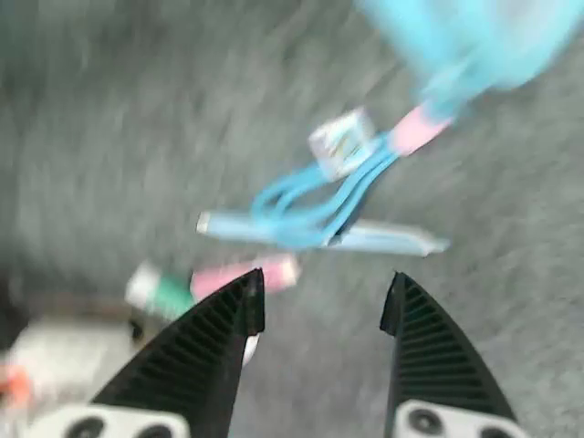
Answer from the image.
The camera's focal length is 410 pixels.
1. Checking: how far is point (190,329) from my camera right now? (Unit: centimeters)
The depth is 10.0 centimeters.
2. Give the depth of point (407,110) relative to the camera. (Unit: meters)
Around 0.221 meters.
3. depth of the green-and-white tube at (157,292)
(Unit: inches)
Approximately 9.3 inches.
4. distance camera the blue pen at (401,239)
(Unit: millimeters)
The camera is 240 millimeters from the blue pen at (401,239).
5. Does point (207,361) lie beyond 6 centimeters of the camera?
yes
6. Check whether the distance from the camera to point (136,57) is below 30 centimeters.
yes
